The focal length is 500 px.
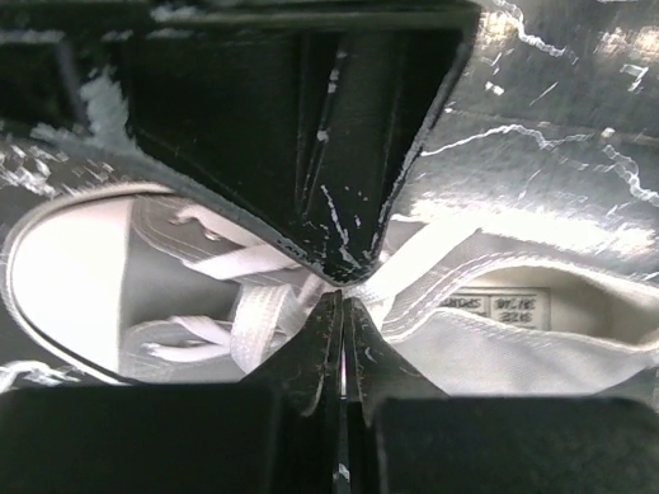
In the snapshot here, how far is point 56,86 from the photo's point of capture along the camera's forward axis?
6.6 centimetres

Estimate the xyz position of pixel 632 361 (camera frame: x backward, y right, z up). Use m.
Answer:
(-0.154, 0.098, -0.037)

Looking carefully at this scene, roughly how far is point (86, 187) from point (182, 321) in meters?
0.108

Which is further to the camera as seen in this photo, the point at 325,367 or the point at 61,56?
the point at 325,367

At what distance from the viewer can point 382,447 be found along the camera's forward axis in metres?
0.036

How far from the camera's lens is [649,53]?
216 mm

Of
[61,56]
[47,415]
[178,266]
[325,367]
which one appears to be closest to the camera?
[47,415]

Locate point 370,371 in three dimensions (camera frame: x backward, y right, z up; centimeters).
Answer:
(-8.9, 0.7, -2.2)

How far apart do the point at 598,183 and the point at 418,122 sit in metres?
0.156

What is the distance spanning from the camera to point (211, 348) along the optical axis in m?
0.186

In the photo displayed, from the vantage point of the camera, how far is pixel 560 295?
7.83 inches

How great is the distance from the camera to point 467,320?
18.2 centimetres

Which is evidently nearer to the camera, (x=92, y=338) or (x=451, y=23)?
(x=451, y=23)

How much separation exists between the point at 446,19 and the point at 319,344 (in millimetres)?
66

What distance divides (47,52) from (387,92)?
6.0 cm

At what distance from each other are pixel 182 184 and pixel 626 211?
204 mm

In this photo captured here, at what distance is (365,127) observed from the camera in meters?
0.102

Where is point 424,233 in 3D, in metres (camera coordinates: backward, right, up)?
(-0.159, 0.031, 0.005)

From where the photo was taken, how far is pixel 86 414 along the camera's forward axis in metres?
0.034

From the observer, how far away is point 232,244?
0.177m

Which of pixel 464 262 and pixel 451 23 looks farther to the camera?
pixel 464 262

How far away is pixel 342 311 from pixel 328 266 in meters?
0.014

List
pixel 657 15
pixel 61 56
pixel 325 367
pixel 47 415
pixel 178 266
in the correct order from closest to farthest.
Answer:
pixel 47 415, pixel 61 56, pixel 325 367, pixel 178 266, pixel 657 15
